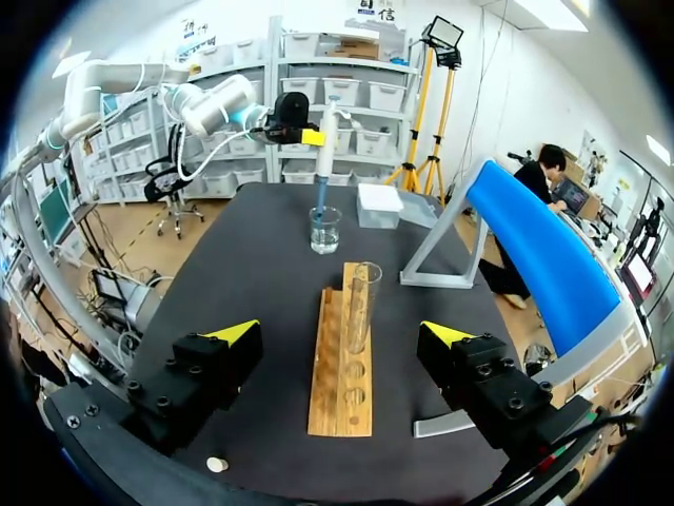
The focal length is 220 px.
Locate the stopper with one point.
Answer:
[217,464]

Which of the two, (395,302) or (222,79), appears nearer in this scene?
(395,302)

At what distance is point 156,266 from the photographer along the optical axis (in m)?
1.332

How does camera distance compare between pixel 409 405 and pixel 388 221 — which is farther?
pixel 388 221

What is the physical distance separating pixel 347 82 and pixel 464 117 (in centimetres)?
139.5

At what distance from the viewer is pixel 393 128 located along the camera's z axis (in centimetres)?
194.5

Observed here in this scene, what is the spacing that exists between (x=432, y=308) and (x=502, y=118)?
9.045 ft

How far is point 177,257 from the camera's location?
56.39 inches

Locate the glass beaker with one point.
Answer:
(324, 230)

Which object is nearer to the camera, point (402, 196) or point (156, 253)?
point (402, 196)

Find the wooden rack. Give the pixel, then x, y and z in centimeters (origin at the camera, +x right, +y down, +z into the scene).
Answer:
(342, 380), at (0.1, 13.8, 20.0)

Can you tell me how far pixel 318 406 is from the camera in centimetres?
22.8

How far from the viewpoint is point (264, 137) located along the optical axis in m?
0.449

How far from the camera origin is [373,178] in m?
2.036

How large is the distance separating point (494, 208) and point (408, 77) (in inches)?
84.16

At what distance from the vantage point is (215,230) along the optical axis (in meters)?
0.514

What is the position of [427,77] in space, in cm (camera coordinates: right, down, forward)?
(63.5, -124.8, 120.6)

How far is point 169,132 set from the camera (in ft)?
4.923

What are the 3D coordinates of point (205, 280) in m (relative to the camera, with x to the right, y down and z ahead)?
(-0.274, 0.070, 0.387)

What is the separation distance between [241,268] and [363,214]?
1.017 ft

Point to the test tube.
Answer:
(359, 306)
